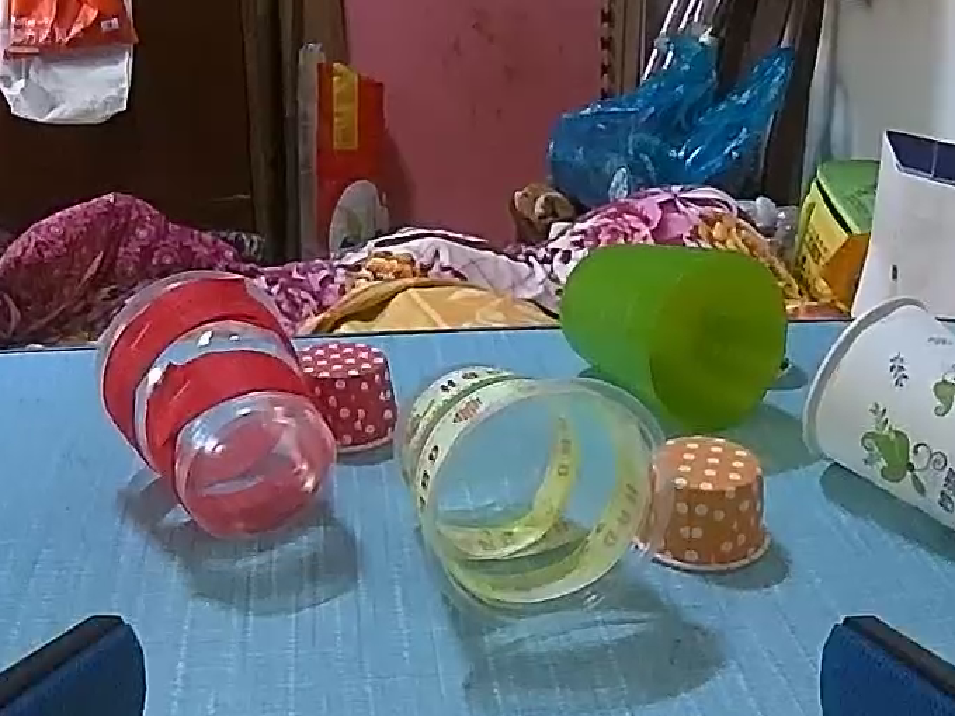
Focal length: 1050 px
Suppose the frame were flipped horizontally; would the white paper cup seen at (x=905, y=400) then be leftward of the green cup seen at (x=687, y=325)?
Yes.

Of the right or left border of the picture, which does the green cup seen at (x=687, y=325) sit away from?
Left.

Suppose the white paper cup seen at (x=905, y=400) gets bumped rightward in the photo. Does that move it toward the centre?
No.

